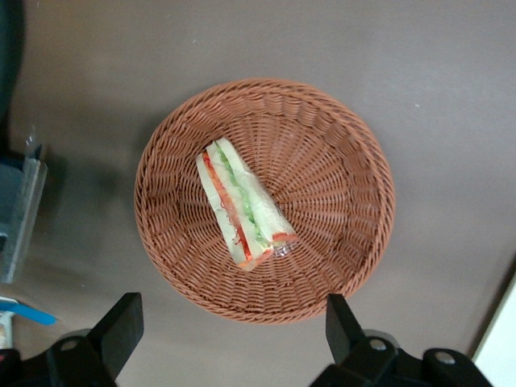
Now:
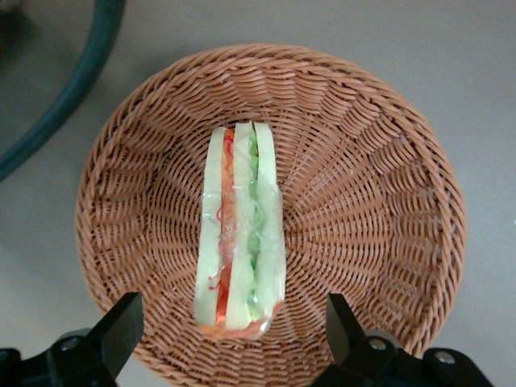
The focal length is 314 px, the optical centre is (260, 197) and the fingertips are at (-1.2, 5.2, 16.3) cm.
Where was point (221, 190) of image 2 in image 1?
[216, 191]
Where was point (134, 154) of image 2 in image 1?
[159, 199]
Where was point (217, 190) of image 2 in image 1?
[214, 192]
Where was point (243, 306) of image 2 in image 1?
[255, 243]
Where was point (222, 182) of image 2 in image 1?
[215, 186]
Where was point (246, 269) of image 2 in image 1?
[248, 224]
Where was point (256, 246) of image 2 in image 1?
[249, 210]
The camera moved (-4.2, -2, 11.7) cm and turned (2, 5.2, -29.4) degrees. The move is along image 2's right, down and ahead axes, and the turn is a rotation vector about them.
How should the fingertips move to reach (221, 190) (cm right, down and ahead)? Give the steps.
Match in image 1: (216, 191)
Lens distortion: small
Without the rotation = (216, 191) rotated by (-2, -5.2, 29.4) degrees = (194, 173)
Shift in x = 194 − 221 = -27 px
Pixels from centre = 194 − 260 = -66 px
Depth = (focal length × move right − pixels from centre × move ahead) / shift = (314 × (-4.2) − (-66) × 11.7) / (-27) = (-1318.8 − (-772.2)) / (-27) = -546.6 / (-27) = 20.2 cm
Right of the camera = (x − centre x) × depth / focal length = (221 − 260) × 20.2 / 314 = -2.5 cm
Down from the camera = (y − centre y) × depth / focal length = (190 − 197) × 20.2 / 314 = -0.5 cm
From the fingertips = (right, down, depth) − fingertips = (-2.5, -0.5, 20.2) − (-1.2, 5.2, 16.3) = (-1.3, -5.7, 3.9) cm
If I closed now, would that point be between the fingertips? no
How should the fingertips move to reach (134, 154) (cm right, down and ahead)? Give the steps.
Match in image 1: (159, 199)
Lens distortion: small
Without the rotation = (159, 199) rotated by (-2, -5.2, 29.4) degrees = (138, 151)
Shift in x = 138 − 134 = 4 px, too small to triangulate
Depth ≈ 25.0 cm
Right of the camera = (x − centre x) × depth / focal length = (134 − 260) × 25.0 / 314 = -10.0 cm
Down from the camera = (y − centre y) × depth / focal length = (154 − 197) × 25.0 / 314 = -3.4 cm
From the fingertips = (right, down, depth) − fingertips = (-10.0, -3.4, 25.0) − (-1.2, 5.2, 16.3) = (-8.8, -8.6, 8.7) cm
If I closed now, would that point be between the fingertips? no
